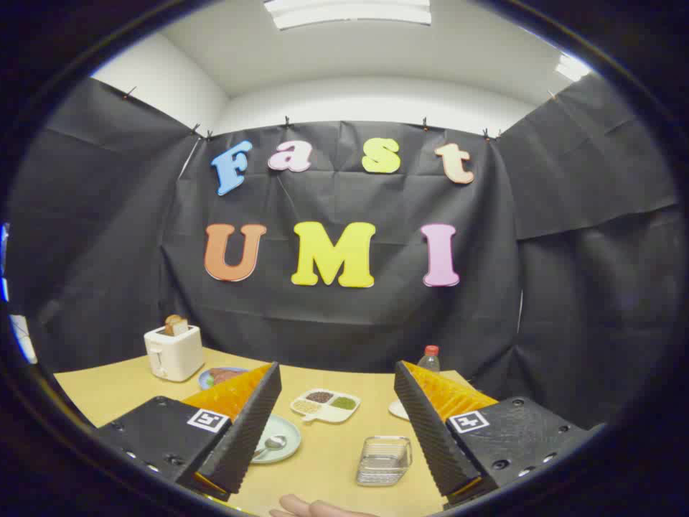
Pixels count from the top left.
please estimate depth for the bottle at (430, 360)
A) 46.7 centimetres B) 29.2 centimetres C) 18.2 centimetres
A)
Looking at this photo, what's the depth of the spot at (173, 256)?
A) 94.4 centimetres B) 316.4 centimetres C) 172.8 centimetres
A)
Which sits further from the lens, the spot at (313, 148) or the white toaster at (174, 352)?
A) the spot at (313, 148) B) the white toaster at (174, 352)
A)
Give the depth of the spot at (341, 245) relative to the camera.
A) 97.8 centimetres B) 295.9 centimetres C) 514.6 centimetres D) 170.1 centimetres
A)
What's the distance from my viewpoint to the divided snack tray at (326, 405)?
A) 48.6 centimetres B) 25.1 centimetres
A)
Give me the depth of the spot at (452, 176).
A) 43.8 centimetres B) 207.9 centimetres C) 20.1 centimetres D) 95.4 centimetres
D)
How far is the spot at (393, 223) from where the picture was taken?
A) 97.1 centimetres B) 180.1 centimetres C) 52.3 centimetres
A)
